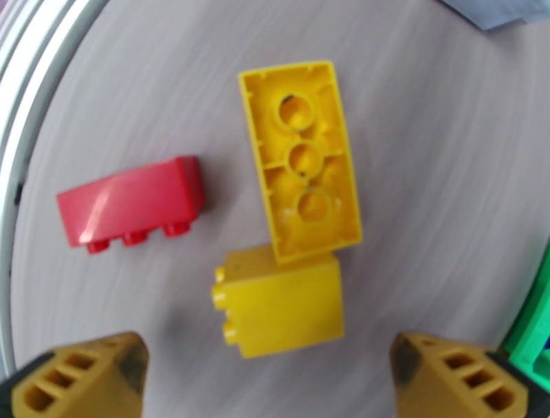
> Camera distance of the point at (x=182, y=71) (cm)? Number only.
10
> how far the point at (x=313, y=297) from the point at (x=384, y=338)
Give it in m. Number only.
0.08
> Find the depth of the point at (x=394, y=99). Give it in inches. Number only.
4
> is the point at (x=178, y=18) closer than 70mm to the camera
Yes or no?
no
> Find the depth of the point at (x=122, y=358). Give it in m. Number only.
0.07
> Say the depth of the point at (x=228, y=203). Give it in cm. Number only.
11
